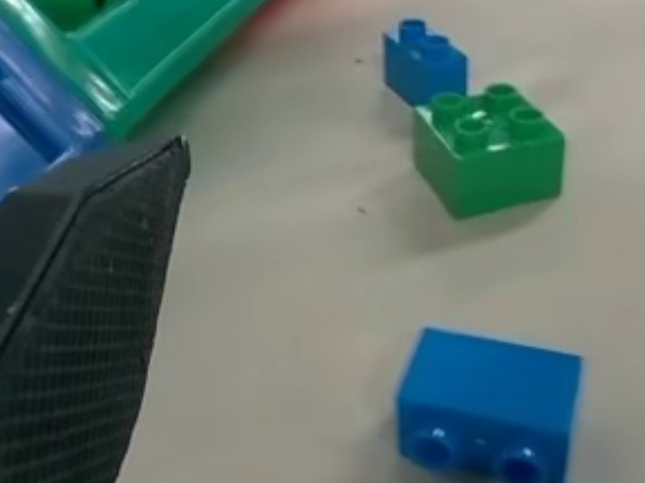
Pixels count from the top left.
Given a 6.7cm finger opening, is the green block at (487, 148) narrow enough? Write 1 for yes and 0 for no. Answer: 1
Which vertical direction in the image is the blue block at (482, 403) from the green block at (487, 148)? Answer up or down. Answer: Down
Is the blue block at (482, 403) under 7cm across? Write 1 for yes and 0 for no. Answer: 1
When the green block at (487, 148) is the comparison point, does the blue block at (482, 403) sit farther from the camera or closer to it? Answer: Closer
